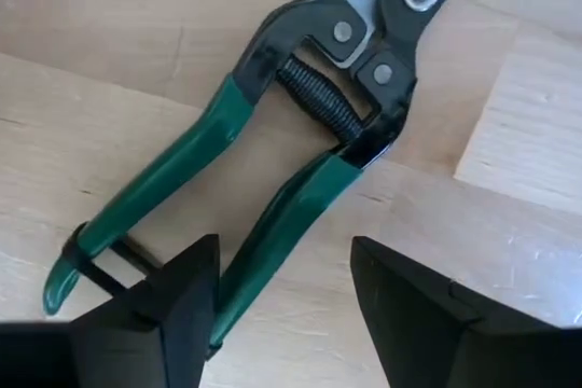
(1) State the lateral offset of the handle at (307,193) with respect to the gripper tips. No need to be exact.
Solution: 4 millimetres right
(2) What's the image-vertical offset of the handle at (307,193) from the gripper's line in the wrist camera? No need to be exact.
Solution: 20 millimetres up
